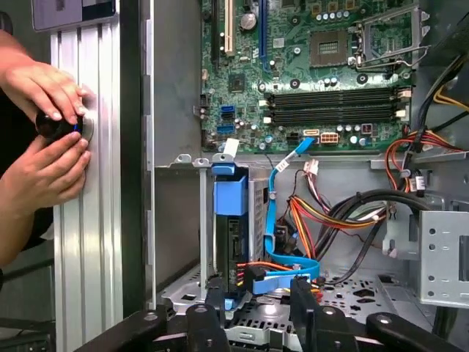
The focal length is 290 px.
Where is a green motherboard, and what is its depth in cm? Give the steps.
Pixel: (286, 80)
Endpoints: (201, 76), (412, 76)
Size in pixels = 412 - 201 = 211 px
Real size ≈ 24.5 cm
Depth = focal length * real size / size in pixels = 290 * 24.5 / 211 = 33.7 cm
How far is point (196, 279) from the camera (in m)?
0.295
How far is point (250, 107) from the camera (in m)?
0.363
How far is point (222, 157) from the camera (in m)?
0.229
